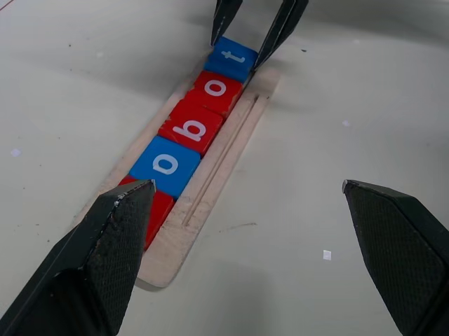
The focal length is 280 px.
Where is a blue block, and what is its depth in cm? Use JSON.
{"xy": [167, 162], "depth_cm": 15.9}
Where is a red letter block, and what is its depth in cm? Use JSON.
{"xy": [163, 201], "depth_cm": 14.9}
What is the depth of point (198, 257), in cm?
14.1
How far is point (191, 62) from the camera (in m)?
0.203
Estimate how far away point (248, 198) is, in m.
0.159
